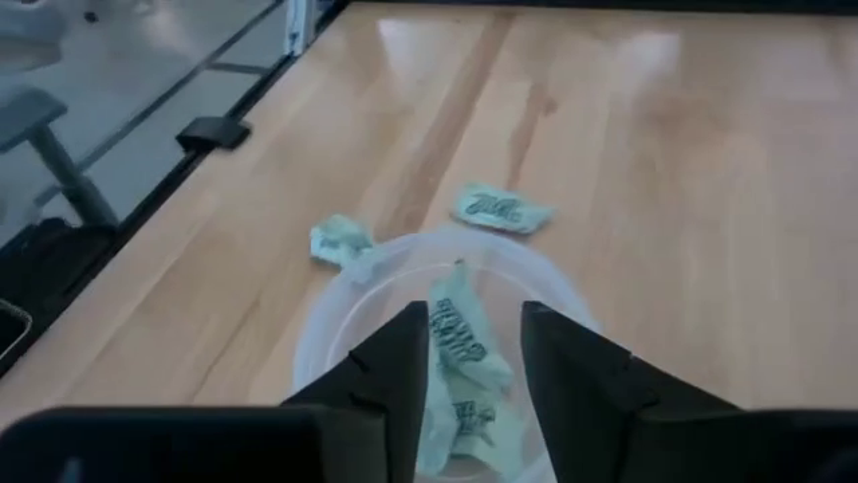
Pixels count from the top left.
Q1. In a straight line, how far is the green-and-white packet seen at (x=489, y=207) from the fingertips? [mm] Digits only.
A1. 150

